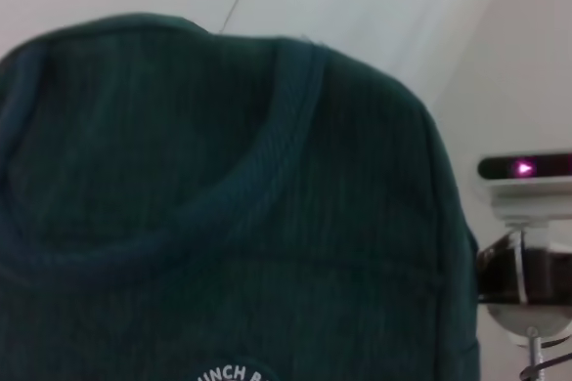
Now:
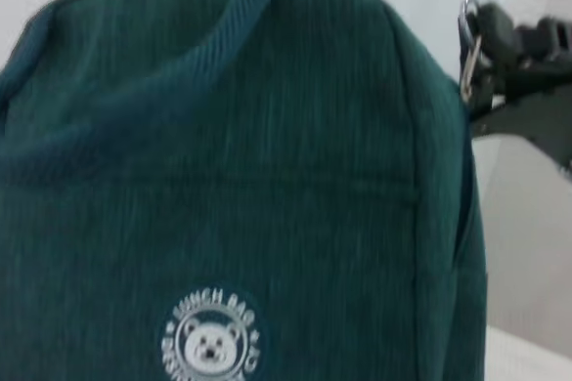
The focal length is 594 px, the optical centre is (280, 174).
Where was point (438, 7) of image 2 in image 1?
[364, 45]
